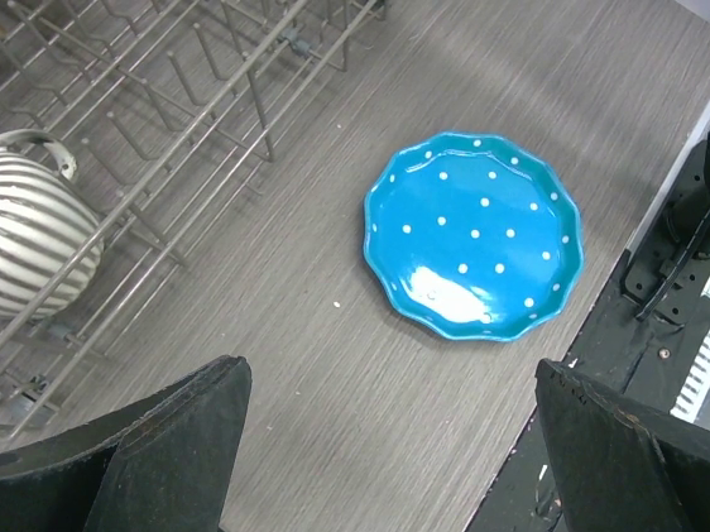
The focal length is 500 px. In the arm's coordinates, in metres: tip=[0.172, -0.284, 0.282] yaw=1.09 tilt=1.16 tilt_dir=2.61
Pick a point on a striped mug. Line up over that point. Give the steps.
Striped mug: pixel (34, 253)
Going straight down, the gripper lands at: (358, 419)
Error right in the image ≈ -0.193 m
Error up in the image ≈ 0.084 m
Image right, in the arm's axes = (cos(yaw), sin(yaw)) = (cos(1.09), sin(1.09)) = (0.462, 0.887)
Image up, in the arm's axes = (-sin(yaw), cos(yaw)) = (-0.887, 0.462)
Move = error right × image right + error up × image up = -0.193 × (0.462, 0.887) + 0.084 × (-0.887, 0.462) = (-0.164, -0.132) m
New position = tip + move = (0.172, -0.284) + (-0.164, -0.132) = (0.008, -0.416) m
Length of the move = √((-0.164)² + (-0.132)²) = 0.211 m
Lined up before the move (within 0.02 m)? 0.211 ≥ 0.02, so no
